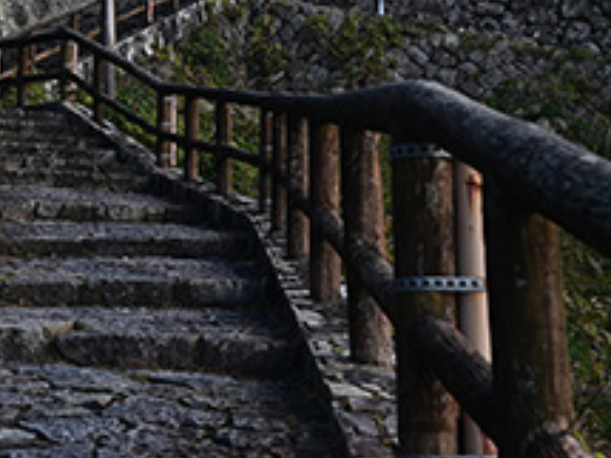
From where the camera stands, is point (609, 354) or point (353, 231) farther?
point (609, 354)

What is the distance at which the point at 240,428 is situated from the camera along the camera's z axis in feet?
10.7

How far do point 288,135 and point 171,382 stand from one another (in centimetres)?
143

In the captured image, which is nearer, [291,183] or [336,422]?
[336,422]

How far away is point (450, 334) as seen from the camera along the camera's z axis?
2261 millimetres

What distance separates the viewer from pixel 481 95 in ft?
49.3

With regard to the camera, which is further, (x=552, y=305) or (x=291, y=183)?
(x=291, y=183)

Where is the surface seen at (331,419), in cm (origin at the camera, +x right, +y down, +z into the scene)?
(6, 56, 319)

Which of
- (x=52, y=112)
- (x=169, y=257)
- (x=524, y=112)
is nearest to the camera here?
(x=169, y=257)

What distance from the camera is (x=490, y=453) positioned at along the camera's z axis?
2.44m

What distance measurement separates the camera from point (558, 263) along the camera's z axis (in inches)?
72.5

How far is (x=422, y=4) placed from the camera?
19869mm

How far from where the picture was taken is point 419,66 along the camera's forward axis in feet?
52.2

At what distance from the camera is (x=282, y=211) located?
5660 mm

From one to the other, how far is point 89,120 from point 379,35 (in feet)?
21.9

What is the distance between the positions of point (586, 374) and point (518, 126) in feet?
13.3

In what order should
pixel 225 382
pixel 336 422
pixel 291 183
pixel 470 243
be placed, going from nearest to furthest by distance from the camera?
pixel 470 243
pixel 336 422
pixel 225 382
pixel 291 183

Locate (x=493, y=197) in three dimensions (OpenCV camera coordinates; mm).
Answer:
(321, -59, 1906)

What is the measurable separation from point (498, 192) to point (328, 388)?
1500mm

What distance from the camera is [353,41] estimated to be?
16.0 metres

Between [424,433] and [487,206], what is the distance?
69cm

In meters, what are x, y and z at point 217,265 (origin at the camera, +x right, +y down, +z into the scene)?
(-0.48, 0.20, 5.70)

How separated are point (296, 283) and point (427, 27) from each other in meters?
12.3
